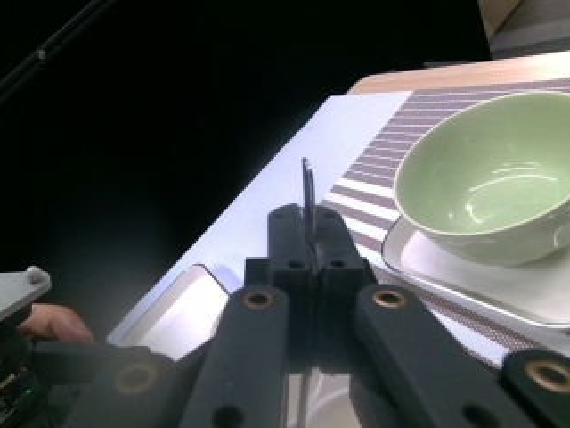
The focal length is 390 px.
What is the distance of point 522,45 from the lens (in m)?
1.514

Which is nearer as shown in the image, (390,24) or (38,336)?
(38,336)

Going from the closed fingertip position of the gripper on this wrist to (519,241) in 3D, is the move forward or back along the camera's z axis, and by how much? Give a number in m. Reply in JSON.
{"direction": "forward", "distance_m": 0.099}

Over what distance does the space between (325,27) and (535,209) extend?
132.6cm

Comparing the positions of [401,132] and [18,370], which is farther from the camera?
[401,132]

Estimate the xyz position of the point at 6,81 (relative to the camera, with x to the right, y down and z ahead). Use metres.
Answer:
(-0.732, -0.349, 0.974)

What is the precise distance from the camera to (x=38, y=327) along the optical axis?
189 mm

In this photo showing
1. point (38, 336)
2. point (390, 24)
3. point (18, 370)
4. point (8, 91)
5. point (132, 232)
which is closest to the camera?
point (18, 370)

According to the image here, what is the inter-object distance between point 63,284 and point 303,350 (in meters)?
1.292

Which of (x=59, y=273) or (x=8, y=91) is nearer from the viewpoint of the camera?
(x=8, y=91)

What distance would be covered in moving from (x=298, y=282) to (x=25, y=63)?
3.959 feet

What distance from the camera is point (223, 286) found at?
427 millimetres

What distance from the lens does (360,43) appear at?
4.939ft

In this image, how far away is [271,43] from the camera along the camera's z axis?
4.343 ft

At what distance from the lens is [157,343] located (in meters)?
0.439

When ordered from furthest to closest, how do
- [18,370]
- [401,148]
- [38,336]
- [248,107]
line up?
[248,107] > [401,148] > [38,336] > [18,370]

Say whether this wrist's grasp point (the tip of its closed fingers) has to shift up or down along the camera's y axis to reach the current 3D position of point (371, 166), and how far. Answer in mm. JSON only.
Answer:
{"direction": "up", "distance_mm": 58}

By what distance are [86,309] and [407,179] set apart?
48.18 inches

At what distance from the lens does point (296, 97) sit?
1423mm

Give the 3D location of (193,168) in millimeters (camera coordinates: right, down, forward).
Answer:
(-308, -152, 1282)

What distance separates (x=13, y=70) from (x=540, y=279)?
1.212m

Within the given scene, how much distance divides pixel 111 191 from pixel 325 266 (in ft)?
4.001

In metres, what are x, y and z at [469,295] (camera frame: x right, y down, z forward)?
(0.120, 0.053, 0.258)

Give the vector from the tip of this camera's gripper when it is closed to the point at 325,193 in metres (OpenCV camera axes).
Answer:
(0.042, -0.030, 0.334)

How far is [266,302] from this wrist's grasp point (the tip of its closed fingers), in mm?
43

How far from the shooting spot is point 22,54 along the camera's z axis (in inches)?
38.53

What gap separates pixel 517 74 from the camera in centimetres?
40.4
